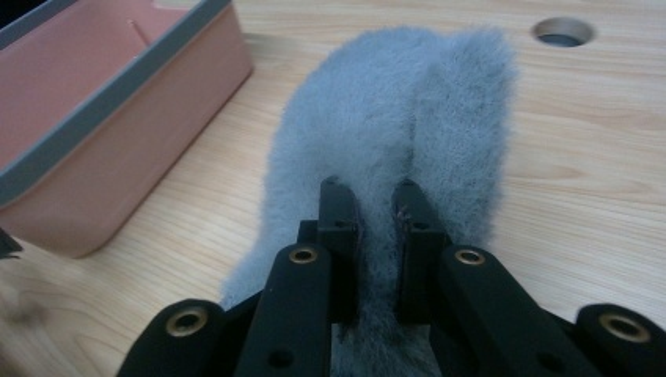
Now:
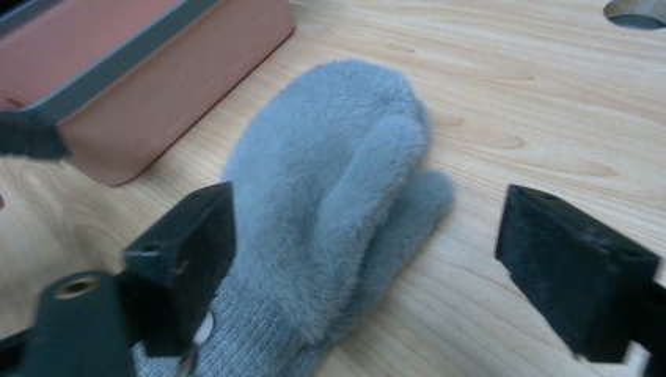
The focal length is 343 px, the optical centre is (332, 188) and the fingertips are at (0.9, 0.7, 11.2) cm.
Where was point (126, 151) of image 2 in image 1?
[93, 216]
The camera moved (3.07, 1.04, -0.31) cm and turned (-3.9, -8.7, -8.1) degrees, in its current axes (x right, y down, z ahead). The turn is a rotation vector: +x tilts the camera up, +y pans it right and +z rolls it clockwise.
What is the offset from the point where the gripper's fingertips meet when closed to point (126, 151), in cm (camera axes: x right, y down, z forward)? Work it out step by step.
Same point in image 1: (93, 216)
Lens distortion: small
With the camera's turn undone = (93, 216) rotated by (3.9, 8.7, 8.1) degrees = (164, 164)
Disparity in x = 164 − 126 = 38 px
Pixels from centre = 164 − 332 = -168 px
Depth = (focal length × move right − pixels from centre × move ahead) / disparity = (343 × 3.07 − (-168) × (-0.31)) / 38 = (1053.01 − 52.08) / 38 = 1000.93 / 38 = 26.3 cm
Right of the camera ≈ -16.0 cm
Down from the camera ≈ -2.8 cm
Offset = (right, down, depth) − fingertips = (-16.0, -2.8, 26.3) − (0.9, 0.7, 11.2) = (-16.9, -3.5, 15.1) cm
Between the fingers? no
